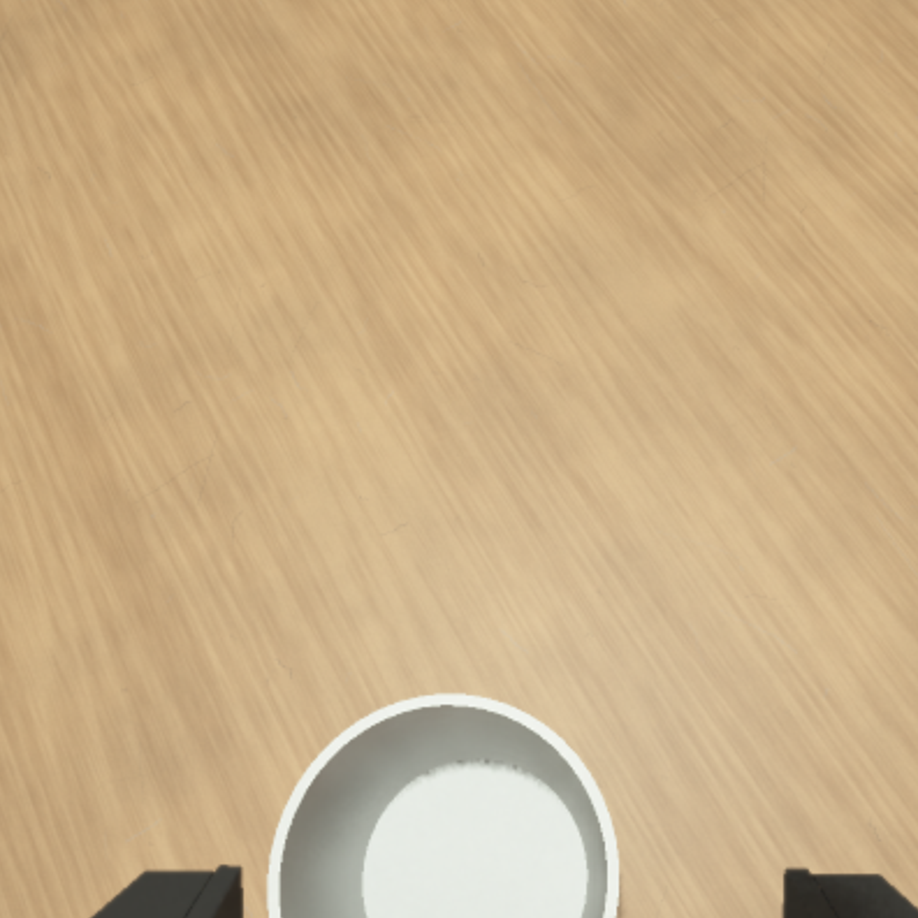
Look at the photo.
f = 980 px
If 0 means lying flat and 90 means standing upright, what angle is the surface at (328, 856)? 85 deg
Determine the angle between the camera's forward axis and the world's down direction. 25 deg
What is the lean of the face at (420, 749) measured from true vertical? 6 deg
